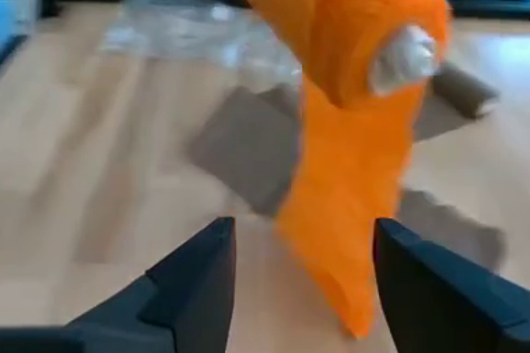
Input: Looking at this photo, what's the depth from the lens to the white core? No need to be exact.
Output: 9 cm.
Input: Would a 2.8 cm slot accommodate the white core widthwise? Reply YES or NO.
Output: YES.
